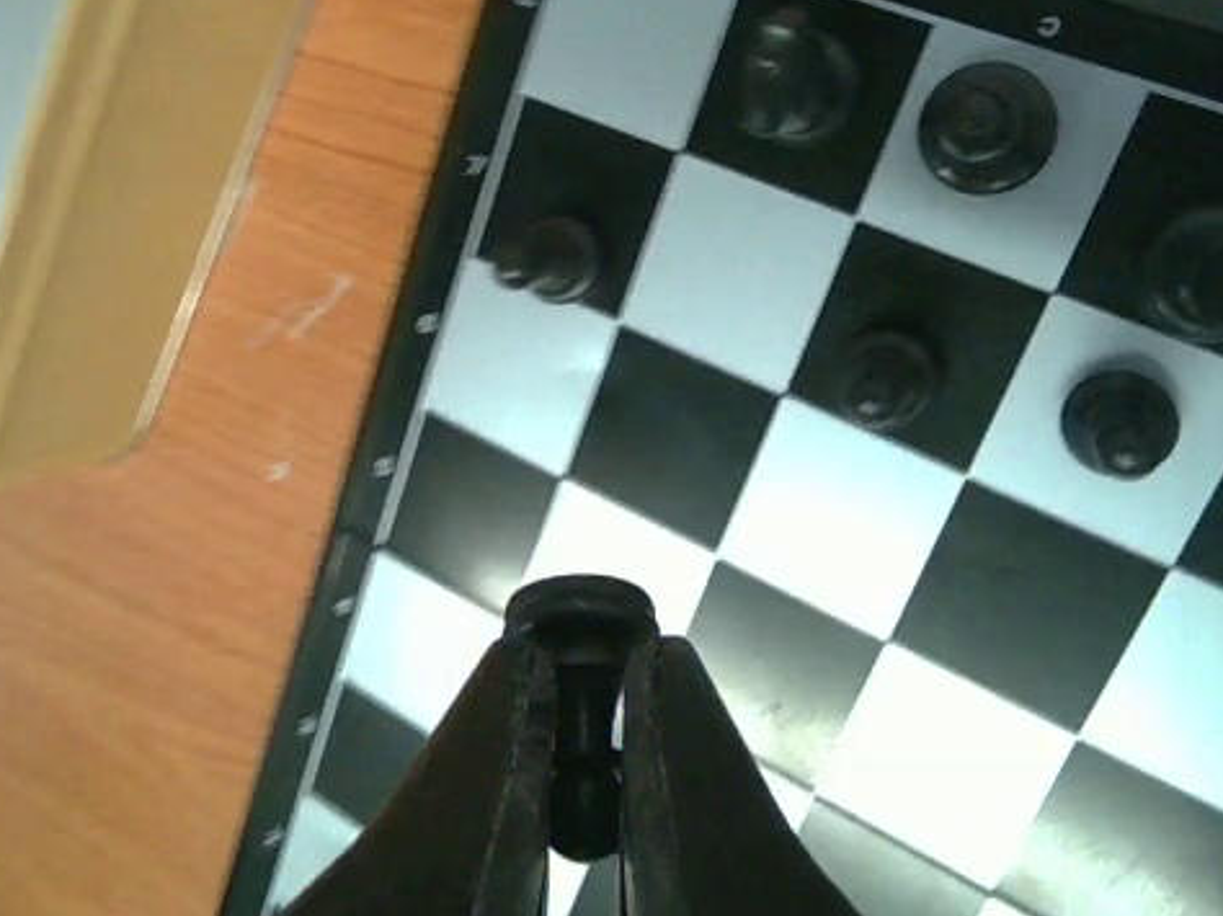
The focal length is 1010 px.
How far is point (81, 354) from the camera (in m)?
0.215
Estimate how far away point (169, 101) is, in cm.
19.7
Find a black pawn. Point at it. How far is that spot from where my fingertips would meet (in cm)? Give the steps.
Where the fingertips would meet: at (597, 677), depth ~ 9.6 cm
Black pawn: at (1118, 416), depth ~ 14.5 cm
Forward = object depth - fingertip depth = 14.5 - 9.6 = 4.9 cm
Right of the fingertips ~ 7.6 cm
Down from the fingertips ~ -2.1 cm
Distance = sqrt(forward**2 + right**2 + down**2) = sqrt(4.9**2 + 7.6**2 + (-2.1)**2) = 9.3 cm
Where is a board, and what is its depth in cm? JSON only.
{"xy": [1056, 667], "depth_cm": 15.8}
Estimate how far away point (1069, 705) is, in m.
0.158
